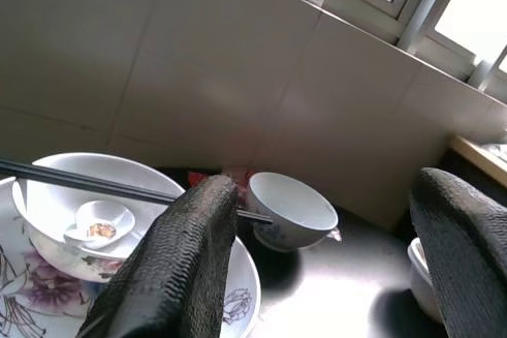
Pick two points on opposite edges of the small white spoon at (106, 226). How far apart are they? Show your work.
Actual size ≈ 3.9 cm
Opposite edges: (76, 214), (125, 234)
Apparent size = √((125 - 76)² + (234 - 214)²) = 53 px
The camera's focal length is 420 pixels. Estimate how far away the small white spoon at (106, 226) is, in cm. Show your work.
Depth = focal length × actual size / apparent size = 420 × 3.9 / 53 = 30.9 cm
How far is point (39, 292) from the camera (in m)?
0.277
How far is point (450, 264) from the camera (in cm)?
7.9
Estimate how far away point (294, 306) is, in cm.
39.9
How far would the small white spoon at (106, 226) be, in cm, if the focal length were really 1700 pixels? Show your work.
Depth = focal length × actual size / apparent size = 1700 × 3.9 / 53 = 125.1 cm
